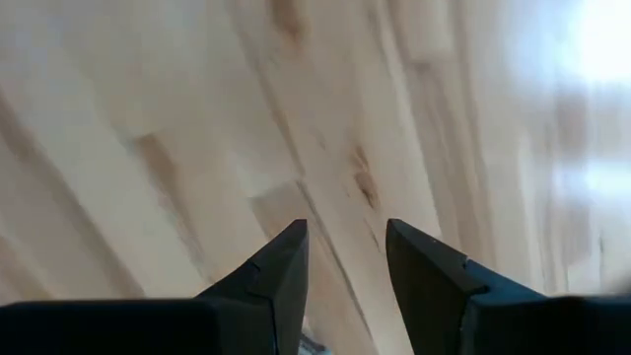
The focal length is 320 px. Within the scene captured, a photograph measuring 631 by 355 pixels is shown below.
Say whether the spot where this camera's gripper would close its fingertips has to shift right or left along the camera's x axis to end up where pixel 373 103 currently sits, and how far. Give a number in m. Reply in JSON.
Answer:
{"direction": "right", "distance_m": 0.024}

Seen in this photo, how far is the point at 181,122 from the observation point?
190 millimetres

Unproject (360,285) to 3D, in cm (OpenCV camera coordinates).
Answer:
(3.1, 8.8, 26.4)

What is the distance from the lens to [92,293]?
20.3 centimetres

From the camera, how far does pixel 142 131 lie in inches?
7.31

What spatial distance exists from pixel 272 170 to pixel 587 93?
0.917 ft

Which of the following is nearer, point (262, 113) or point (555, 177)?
point (262, 113)

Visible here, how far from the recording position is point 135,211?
197 millimetres

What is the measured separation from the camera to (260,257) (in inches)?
2.98

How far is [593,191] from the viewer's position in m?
0.316

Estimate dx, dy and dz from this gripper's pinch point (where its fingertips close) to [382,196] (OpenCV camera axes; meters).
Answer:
(0.035, -0.005, 0.137)

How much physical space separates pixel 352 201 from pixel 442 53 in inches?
4.87

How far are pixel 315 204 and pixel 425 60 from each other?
128 mm

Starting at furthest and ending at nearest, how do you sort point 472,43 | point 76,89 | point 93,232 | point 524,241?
point 524,241
point 472,43
point 93,232
point 76,89

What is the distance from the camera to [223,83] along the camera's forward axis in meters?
0.191

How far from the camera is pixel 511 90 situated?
0.253 meters

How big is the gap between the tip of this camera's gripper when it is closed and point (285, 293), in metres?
0.046

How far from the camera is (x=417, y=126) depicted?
0.238 m

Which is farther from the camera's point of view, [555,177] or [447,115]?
[555,177]

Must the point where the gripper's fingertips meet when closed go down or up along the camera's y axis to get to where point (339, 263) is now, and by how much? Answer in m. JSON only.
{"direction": "down", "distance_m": 0.048}

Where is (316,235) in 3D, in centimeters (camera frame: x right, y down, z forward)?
(-0.4, 4.2, 23.9)

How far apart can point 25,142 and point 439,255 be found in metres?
0.213

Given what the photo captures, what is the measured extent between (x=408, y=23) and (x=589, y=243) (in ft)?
1.015

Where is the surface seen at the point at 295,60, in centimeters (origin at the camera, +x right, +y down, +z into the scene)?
(-1.7, -7.3, 19.9)

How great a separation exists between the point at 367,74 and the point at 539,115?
6.42 inches

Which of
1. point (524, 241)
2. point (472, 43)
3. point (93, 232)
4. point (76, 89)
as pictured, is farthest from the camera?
point (524, 241)

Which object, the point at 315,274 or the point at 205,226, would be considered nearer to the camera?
the point at 205,226
